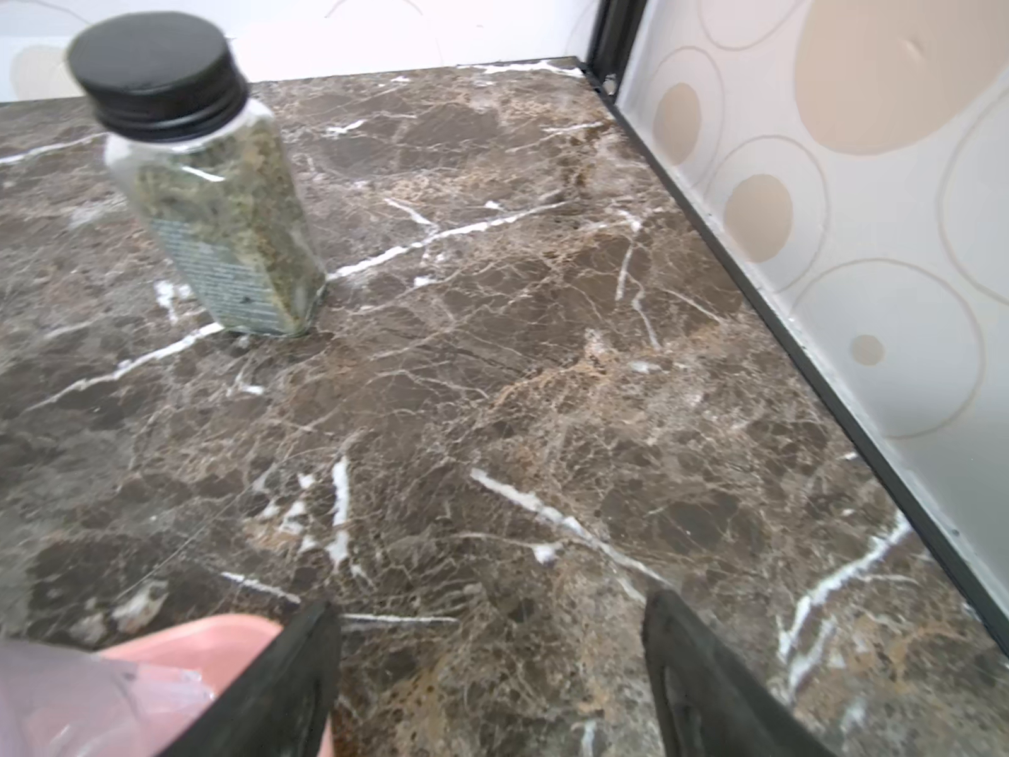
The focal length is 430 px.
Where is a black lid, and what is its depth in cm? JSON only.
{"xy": [159, 77], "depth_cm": 11.6}
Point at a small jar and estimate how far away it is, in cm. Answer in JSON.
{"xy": [196, 164], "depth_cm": 12.9}
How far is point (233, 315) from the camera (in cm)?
18.9
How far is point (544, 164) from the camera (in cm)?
28.5
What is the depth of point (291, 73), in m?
0.34
